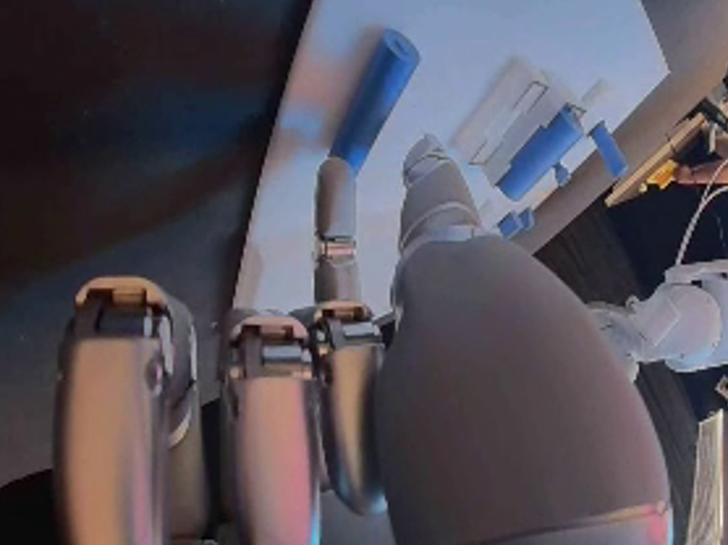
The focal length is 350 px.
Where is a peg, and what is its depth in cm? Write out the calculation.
Pixel: (373, 93)
Opposite edges: (343, 158), (404, 36)
Size in the image = sqrt((404 - 343)^2 + (158 - 36)^2) = 136 px
True size: about 4.2 cm
Depth = focal length * true size / size in the image = 350 * 4.2 / 136 = 10.8 cm
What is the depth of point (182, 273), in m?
0.15
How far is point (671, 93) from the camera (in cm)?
36.9
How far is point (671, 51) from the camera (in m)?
0.25
